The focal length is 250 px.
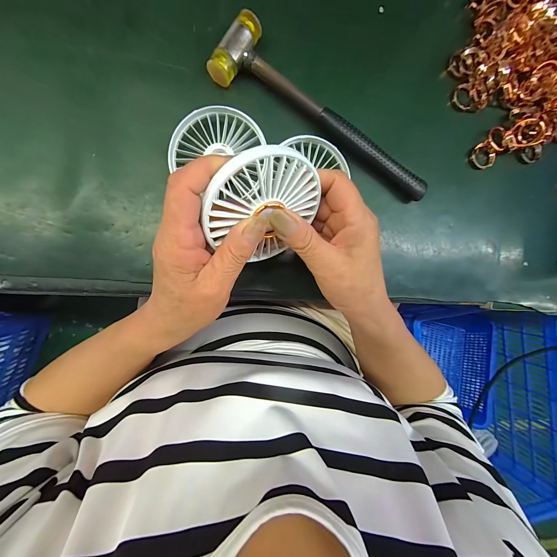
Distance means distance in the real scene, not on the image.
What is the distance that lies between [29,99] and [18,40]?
0.166ft

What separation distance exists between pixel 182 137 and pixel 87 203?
0.346 feet

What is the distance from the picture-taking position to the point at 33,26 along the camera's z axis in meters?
0.222

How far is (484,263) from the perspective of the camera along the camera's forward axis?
29.8 centimetres

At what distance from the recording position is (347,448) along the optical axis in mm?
185

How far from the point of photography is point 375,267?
191 mm

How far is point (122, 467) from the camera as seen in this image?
156 millimetres

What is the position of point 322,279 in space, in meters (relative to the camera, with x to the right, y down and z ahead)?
(0.032, 0.000, 0.185)

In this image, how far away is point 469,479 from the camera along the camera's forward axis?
0.191 metres

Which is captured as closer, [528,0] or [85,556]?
[85,556]

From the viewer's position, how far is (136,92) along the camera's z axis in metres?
0.234

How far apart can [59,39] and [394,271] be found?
1.268 feet

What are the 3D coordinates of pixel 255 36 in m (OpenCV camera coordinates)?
(-0.021, -0.225, 0.236)

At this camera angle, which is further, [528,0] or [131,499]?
[528,0]

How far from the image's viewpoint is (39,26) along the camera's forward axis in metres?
0.223

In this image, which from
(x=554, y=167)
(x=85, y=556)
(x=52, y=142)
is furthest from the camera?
(x=554, y=167)

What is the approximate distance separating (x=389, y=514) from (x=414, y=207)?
268 millimetres

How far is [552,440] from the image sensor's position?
2.605 ft

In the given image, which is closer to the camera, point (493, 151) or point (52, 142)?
point (52, 142)

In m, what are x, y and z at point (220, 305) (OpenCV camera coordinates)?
(-0.040, 0.019, 0.177)

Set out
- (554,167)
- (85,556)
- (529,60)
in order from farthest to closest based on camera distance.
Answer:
(554,167) → (529,60) → (85,556)

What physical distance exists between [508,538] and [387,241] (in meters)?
0.238

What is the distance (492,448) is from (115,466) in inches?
52.14
